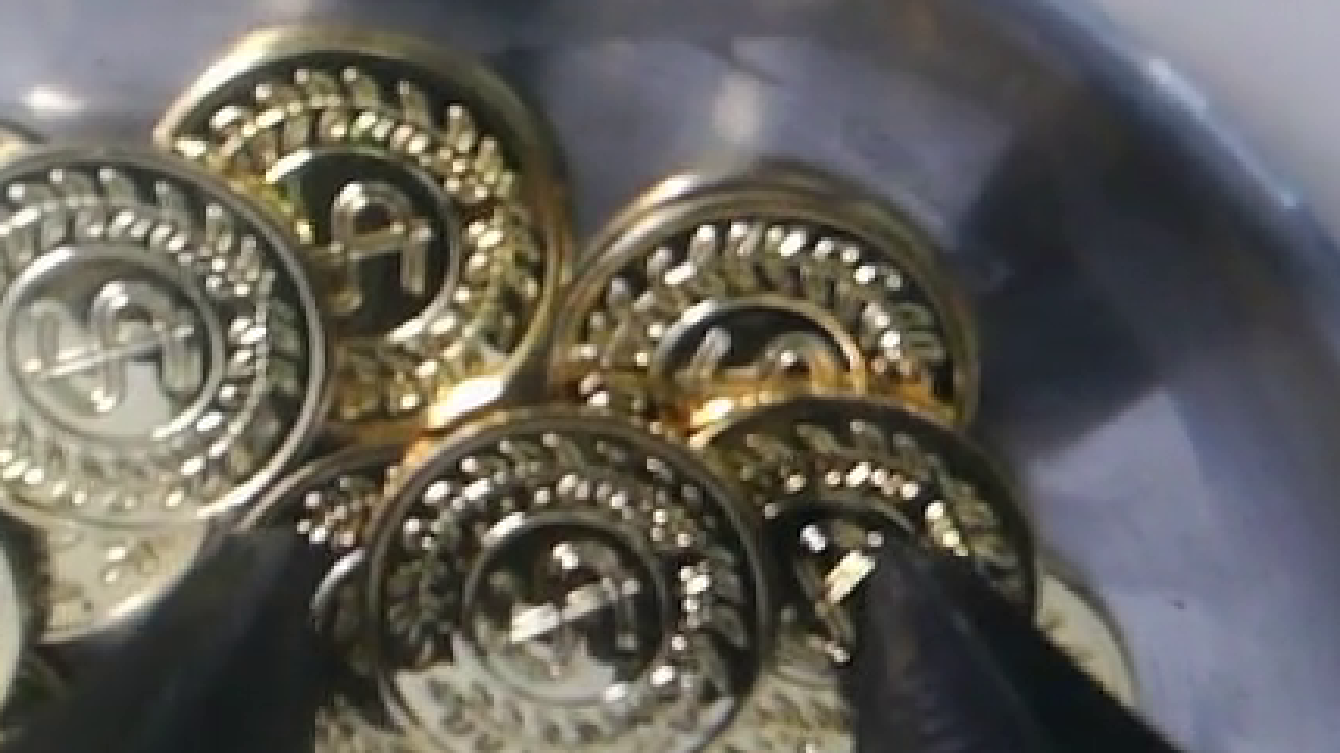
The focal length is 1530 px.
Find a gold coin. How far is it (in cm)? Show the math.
Location: (732, 292)
Opposite edges: (564, 305), (957, 292)
Apparent size = √((957 − 564)² + (305 − 292)²) = 393 px
Actual size ≈ 3.1 cm
Depth = focal length × actual size / apparent size = 1530 × 3.1 / 393 = 12.1 cm
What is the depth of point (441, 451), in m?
0.123
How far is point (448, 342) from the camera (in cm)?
12.4
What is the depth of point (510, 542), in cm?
12.4
